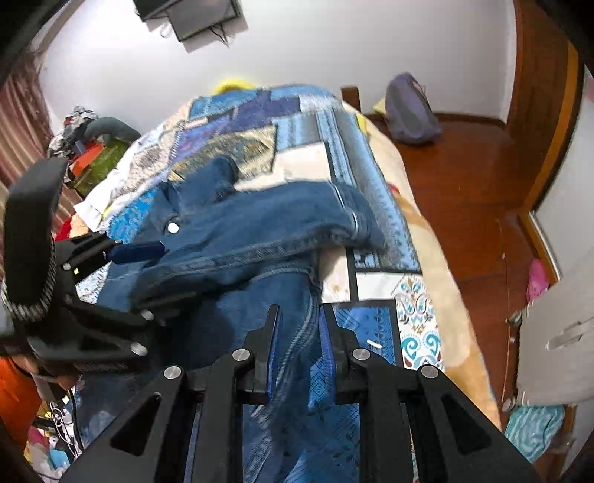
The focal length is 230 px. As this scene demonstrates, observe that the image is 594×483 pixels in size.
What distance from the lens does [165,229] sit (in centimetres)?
35.7

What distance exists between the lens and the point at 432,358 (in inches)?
6.50

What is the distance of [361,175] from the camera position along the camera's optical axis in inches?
12.91

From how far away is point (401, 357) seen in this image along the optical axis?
0.567ft

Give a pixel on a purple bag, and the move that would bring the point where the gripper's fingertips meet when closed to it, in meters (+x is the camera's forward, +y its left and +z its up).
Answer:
[408,108], offset (0.935, -0.657, 0.893)

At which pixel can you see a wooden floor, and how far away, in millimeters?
(475, 178), 967 millimeters

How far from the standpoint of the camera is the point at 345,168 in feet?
1.11

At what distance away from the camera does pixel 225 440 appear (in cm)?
3.9

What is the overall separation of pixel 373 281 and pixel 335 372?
0.15 m

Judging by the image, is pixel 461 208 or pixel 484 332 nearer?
pixel 484 332

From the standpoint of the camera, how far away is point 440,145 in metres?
1.15

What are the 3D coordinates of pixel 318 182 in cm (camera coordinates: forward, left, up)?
(25.2, -2.1, 7.7)

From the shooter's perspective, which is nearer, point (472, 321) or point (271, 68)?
point (472, 321)

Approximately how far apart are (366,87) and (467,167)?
82.5 centimetres

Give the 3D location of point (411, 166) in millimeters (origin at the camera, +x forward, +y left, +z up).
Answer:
(1108, -624, 472)

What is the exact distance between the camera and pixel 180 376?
0.199ft

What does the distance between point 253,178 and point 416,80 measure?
60.62 inches

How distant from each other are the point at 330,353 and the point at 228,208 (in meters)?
0.24

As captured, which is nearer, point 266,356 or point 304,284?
point 266,356

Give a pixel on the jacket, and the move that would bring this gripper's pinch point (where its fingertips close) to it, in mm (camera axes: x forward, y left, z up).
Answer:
(253, 230), offset (91, 47, 56)
